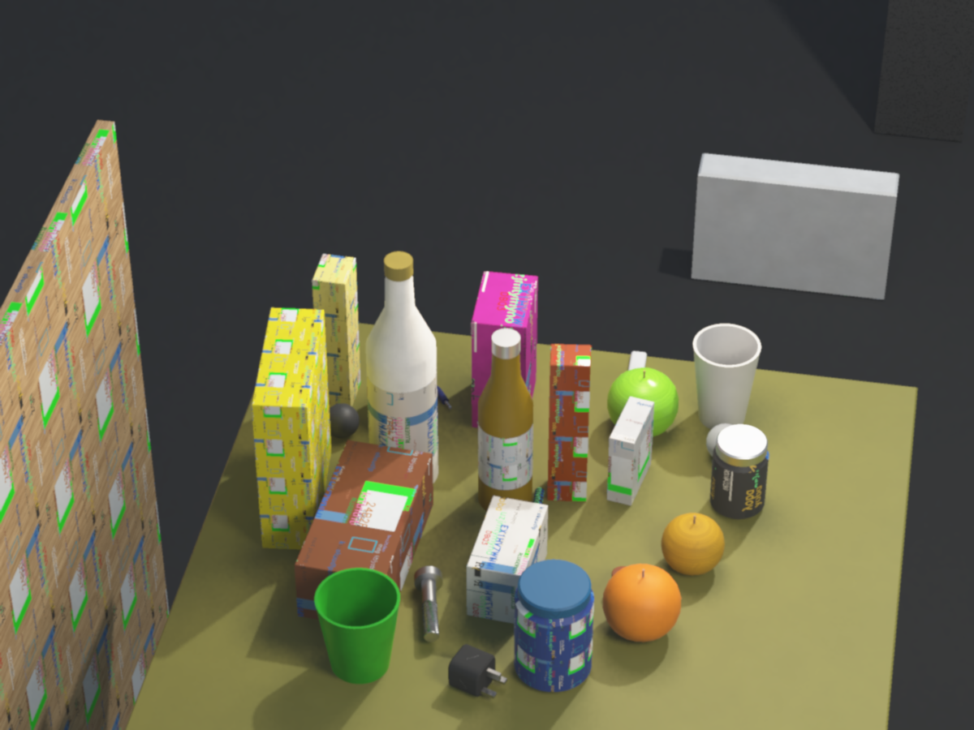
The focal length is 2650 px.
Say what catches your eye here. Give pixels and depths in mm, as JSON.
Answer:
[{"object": "cup", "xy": [358, 622], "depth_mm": 2750}, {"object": "box", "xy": [568, 422], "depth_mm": 2856}]

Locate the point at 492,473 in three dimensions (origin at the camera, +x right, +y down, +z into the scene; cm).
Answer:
(0.6, 11.8, 287.6)

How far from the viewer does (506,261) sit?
4480 mm

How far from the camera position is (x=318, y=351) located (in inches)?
111.26

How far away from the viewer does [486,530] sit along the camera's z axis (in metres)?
2.791

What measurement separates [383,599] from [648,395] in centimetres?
42.8

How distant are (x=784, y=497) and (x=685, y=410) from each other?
179 millimetres

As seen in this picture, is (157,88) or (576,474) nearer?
(576,474)

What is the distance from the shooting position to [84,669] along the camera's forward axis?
3198 millimetres

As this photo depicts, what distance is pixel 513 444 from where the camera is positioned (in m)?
2.845

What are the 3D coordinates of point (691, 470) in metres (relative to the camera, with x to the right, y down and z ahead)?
(0.230, 0.118, 2.971)

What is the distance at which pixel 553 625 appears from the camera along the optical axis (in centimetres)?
264.4

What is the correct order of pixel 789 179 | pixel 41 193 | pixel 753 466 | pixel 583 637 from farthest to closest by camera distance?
pixel 41 193
pixel 789 179
pixel 753 466
pixel 583 637

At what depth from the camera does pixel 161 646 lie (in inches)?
108.76

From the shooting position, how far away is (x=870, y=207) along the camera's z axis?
4280 mm

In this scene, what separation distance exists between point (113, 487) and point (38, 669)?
11.83 inches

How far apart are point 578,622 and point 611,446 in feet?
0.946
